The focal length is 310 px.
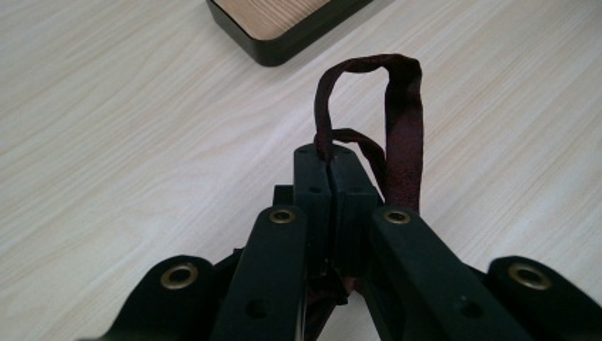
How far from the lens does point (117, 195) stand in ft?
0.743

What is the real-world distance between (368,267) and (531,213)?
18.2 centimetres

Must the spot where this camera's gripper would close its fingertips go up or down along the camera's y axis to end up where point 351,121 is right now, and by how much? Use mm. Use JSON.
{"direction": "up", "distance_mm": 40}

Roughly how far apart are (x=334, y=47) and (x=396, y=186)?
0.553 ft

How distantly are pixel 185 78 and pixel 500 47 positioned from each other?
0.865 feet

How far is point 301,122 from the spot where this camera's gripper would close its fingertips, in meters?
0.133

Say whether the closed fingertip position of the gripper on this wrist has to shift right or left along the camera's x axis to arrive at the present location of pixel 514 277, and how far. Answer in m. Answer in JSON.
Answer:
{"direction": "right", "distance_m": 0.031}

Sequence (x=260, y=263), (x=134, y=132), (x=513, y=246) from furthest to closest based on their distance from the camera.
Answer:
(x=134, y=132), (x=513, y=246), (x=260, y=263)

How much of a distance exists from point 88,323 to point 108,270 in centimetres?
3.3

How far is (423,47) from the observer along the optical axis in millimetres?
256

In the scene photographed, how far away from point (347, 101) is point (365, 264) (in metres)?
0.178

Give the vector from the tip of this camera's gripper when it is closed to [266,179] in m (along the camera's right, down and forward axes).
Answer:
(-0.035, 0.005, 0.112)

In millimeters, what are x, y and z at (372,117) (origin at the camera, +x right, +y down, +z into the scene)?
(55, -41, 236)

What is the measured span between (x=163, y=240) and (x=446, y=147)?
0.212m

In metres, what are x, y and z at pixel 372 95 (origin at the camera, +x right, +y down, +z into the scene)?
(0.056, -0.059, 0.243)

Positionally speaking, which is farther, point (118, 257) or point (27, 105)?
point (27, 105)

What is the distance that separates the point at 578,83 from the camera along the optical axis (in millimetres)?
236

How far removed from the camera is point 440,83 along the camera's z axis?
0.798 feet

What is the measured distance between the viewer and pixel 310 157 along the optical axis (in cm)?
10.9

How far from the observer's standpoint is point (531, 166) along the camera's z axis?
0.215m

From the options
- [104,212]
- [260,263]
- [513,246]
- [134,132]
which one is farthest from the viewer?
[134,132]

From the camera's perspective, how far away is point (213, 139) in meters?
0.238

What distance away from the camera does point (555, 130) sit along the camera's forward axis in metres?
0.224

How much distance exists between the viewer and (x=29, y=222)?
0.222 m

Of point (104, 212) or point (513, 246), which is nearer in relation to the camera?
point (513, 246)

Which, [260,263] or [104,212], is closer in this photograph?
[260,263]

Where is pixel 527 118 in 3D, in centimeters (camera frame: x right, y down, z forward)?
(16.9, -3.9, 22.8)
